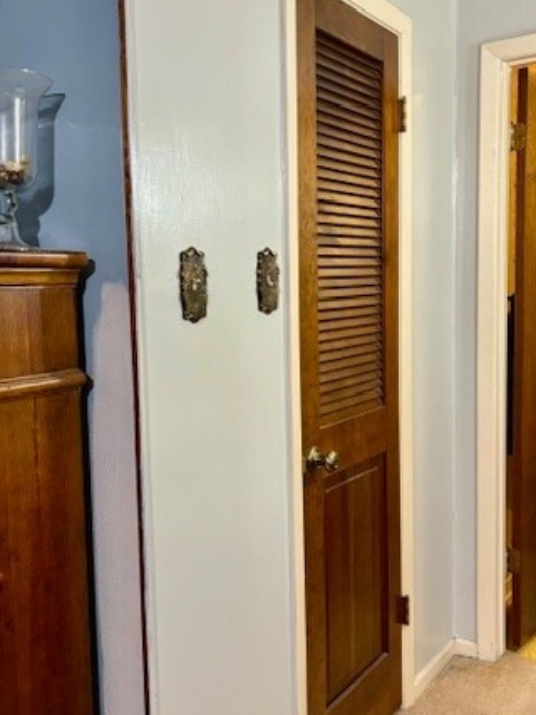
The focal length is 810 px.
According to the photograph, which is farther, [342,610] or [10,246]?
[342,610]

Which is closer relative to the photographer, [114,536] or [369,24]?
[114,536]

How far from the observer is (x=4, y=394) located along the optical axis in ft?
4.44

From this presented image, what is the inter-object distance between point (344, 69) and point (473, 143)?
841mm

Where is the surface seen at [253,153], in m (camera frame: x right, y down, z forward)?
(-0.03, -0.44, 1.76)

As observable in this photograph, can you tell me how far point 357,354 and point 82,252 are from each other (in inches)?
38.7

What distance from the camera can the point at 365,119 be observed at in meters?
2.24

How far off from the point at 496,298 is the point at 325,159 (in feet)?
3.34

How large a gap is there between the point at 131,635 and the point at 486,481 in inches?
66.3

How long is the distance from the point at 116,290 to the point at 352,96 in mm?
1037

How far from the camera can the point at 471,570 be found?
2914mm

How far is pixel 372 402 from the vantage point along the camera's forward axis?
2.36 meters

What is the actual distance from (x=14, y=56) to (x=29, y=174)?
0.96ft

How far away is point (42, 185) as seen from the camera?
156 centimetres

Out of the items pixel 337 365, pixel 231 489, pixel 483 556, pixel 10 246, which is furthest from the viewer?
pixel 483 556

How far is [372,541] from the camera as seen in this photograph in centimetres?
238

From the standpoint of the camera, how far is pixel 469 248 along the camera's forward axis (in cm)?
284

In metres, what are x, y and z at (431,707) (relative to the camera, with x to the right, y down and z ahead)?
(0.52, 1.11, 2.59)

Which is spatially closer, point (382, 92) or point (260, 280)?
point (260, 280)

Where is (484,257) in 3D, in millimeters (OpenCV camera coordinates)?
(737, -343, 2803)

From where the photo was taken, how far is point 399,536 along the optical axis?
2516 millimetres

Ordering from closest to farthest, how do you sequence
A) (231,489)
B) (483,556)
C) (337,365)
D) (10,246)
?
1. (10,246)
2. (231,489)
3. (337,365)
4. (483,556)

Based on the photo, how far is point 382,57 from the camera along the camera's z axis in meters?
2.30
